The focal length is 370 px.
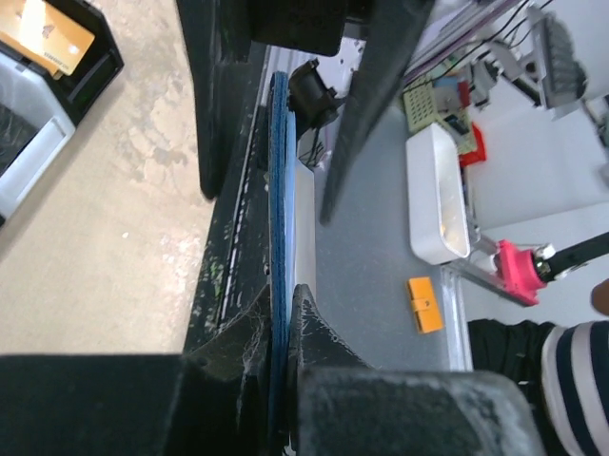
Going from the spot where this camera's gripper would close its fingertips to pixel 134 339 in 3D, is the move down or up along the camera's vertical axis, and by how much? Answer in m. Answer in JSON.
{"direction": "down", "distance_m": 0.092}

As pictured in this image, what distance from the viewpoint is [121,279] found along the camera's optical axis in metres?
0.406

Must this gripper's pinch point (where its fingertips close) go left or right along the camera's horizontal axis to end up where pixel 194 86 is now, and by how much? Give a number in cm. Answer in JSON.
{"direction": "left", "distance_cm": 3.0}

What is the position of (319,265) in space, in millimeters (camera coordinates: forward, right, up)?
(600, 16, -55)

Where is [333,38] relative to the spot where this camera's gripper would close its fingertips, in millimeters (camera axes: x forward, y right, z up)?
(14, 19, 110)

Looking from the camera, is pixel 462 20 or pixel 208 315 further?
pixel 462 20

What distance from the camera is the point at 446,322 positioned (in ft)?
2.583

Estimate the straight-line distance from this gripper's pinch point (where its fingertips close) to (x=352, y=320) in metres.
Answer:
0.480

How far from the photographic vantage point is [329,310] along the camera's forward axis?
1.909 ft

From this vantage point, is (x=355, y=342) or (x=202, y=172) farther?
(x=355, y=342)

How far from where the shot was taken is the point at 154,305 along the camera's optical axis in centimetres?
42.0

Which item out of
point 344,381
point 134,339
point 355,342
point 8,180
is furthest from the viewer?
point 355,342

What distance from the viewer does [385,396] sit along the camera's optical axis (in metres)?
0.031

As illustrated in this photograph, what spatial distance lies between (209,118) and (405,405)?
0.381 ft

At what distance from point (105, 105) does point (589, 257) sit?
1.098m

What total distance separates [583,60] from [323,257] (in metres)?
2.852

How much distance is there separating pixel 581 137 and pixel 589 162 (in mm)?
221

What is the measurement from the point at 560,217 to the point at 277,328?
2.860 meters

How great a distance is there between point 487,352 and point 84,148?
1.114m

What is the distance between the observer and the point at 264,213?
56.6 centimetres

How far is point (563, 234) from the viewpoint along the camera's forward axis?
2344mm

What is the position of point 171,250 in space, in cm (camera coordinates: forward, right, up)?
(45.5, -16.9, -2.4)

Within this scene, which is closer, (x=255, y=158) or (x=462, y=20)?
(x=255, y=158)

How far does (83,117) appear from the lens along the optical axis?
1.333ft

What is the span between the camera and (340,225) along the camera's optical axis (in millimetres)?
666

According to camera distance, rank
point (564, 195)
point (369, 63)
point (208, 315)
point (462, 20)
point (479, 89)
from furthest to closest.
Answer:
point (564, 195) → point (479, 89) → point (462, 20) → point (208, 315) → point (369, 63)

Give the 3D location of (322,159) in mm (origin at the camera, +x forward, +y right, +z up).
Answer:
(682, 23, 133)
